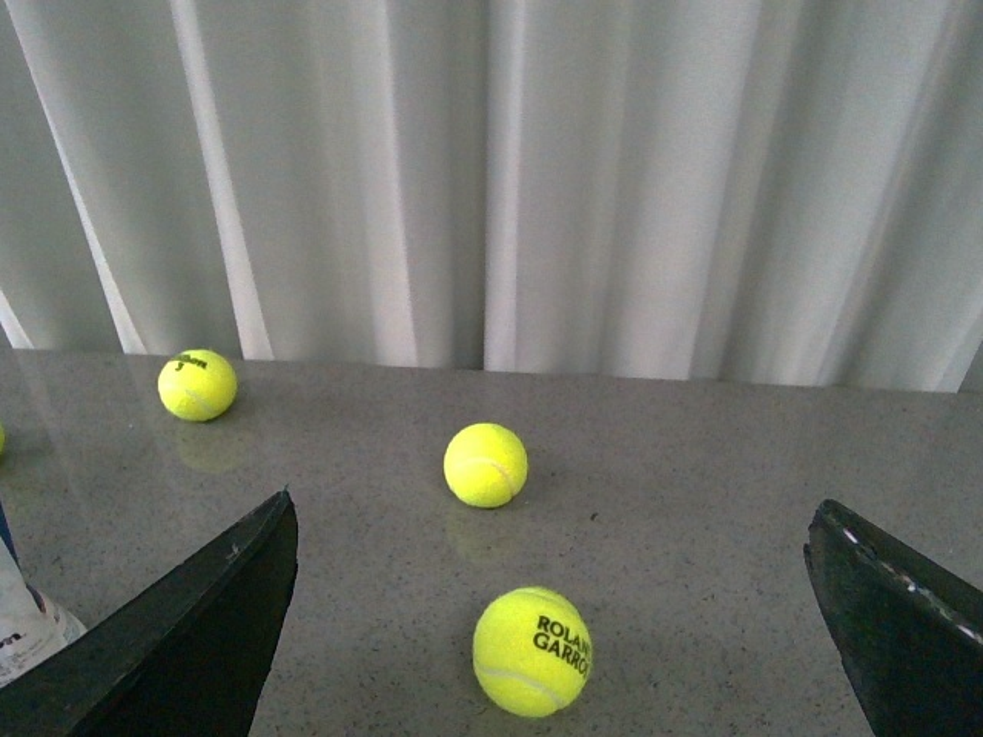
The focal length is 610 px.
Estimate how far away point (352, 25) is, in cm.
52.7
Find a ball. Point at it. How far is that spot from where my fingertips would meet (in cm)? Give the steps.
Where the fingertips would meet: at (540, 513), depth ≈ 10.0 cm
Ball: at (533, 653), depth ≈ 32.3 cm
Ahead = object depth - fingertip depth = 32.3 - 10.0 = 22.3 cm
Right of the fingertips ≈ 1.4 cm
Down from the fingertips ≈ 12.4 cm
Straight-line distance = √(ahead² + right² + down²) = √(22.3² + 1.4² + 12.4²) = 25.6 cm
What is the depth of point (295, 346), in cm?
70.9
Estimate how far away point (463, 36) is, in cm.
53.9
